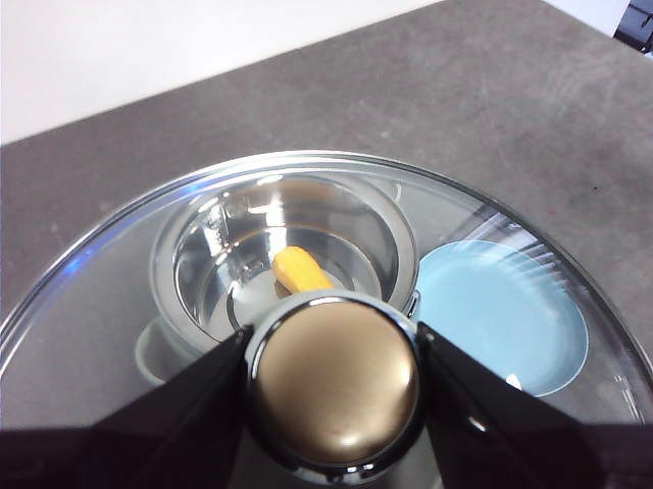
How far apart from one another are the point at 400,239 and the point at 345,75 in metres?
0.488

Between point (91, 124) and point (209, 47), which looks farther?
point (209, 47)

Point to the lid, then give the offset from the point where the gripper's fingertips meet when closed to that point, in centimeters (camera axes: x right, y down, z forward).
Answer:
(122, 306), offset (-24.1, 4.3, 39.8)

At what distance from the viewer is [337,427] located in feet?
0.319

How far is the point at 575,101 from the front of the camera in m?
0.785

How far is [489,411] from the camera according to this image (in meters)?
0.083

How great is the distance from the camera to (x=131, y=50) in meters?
0.707

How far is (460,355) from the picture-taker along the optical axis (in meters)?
0.108

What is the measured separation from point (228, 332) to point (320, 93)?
0.486 m

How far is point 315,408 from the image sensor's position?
0.099m

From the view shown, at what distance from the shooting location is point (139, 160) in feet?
2.229

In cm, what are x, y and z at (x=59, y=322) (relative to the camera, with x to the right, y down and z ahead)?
(-30.5, 8.6, 51.8)

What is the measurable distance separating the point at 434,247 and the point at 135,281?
36.4 cm

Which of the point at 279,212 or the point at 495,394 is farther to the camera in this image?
the point at 279,212

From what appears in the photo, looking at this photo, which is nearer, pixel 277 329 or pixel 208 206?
pixel 277 329

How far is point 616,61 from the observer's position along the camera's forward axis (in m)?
0.863

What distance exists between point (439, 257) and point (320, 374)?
48.3 centimetres

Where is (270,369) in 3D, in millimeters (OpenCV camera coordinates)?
(-14, 28, 104)
